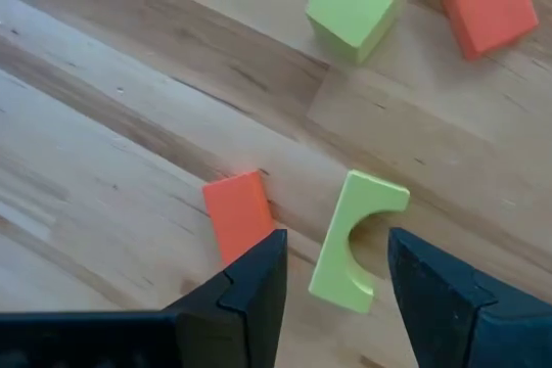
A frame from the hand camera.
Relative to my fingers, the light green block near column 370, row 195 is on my right.
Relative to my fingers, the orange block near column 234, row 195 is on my left.
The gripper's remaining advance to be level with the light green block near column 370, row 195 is 43 mm.
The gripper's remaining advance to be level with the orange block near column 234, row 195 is 66 mm.
